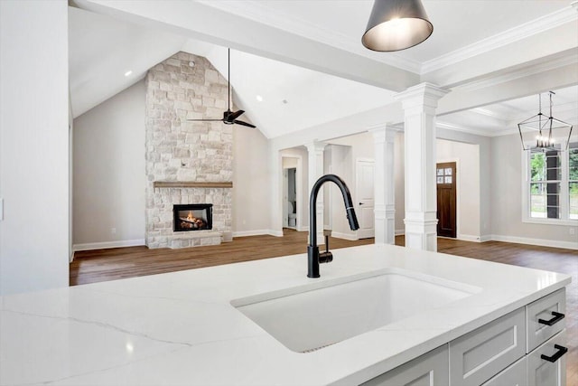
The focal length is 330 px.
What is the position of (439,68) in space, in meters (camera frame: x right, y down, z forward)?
(1.62, -1.35, 3.58)

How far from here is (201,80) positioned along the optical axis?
7.62 m

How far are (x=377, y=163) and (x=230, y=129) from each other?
12.4ft

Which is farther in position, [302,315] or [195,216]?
[195,216]

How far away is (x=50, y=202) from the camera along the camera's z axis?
1.90 meters

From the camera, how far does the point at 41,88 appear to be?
1.88m

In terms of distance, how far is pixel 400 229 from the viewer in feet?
30.7

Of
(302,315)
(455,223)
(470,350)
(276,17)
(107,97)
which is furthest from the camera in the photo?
(455,223)

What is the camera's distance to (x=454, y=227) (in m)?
8.50

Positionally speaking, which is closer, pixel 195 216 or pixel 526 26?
pixel 526 26

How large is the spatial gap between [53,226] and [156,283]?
1.13 m

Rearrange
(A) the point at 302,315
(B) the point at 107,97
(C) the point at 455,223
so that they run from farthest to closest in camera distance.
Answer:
1. (C) the point at 455,223
2. (B) the point at 107,97
3. (A) the point at 302,315

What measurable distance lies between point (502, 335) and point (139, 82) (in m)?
7.93

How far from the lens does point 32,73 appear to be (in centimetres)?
186

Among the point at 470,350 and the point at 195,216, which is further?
the point at 195,216

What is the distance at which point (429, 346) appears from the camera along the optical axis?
2.39 ft

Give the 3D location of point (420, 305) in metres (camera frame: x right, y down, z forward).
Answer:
(0.52, 0.45, 1.32)

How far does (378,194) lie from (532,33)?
3.38 meters

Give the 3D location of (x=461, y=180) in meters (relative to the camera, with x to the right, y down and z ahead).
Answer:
(4.31, -0.32, 8.32)

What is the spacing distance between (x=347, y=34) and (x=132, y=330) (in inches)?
119

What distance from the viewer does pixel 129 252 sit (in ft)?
21.0

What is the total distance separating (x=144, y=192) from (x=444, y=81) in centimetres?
621

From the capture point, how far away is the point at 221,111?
7.91 meters
